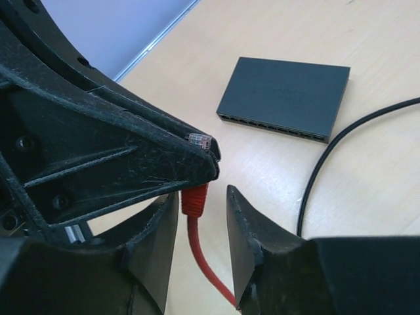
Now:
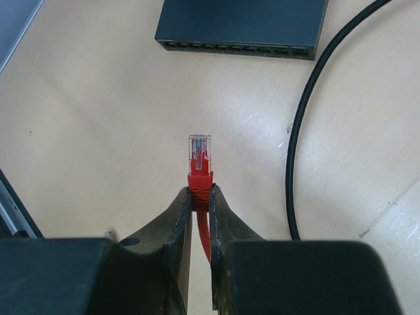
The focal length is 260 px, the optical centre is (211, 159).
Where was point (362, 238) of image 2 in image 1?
hidden
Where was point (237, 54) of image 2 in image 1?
[273, 131]
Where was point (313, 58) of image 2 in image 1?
[327, 142]
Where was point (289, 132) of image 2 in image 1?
[306, 191]
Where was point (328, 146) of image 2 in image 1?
[334, 204]
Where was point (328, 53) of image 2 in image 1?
[337, 141]
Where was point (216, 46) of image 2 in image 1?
[260, 124]
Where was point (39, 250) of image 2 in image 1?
on the gripper
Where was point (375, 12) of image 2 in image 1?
[370, 118]
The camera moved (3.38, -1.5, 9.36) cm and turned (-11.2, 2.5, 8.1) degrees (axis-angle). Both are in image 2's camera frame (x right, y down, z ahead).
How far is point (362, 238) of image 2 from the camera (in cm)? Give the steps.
Match in image 1: hidden, so can't triangulate
Estimated depth ≈ 20.0 cm
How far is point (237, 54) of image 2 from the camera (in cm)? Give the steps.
Match in image 1: (273, 131)
Lens distortion: small
With the camera's turn undone = (273, 131) rotated by (11.2, -2.5, -8.1) degrees = (255, 70)
Parallax in x = 255 − 237 = 18 px
Pixels from centre = 255 − 211 = 44 px
Depth = (focal length × move right − pixels from centre × move ahead) / parallax = (260 × 3.38 − 44 × 9.36) / 18 = (878.8 − 411.84) / 18 = 466.96 / 18 = 25.9 cm
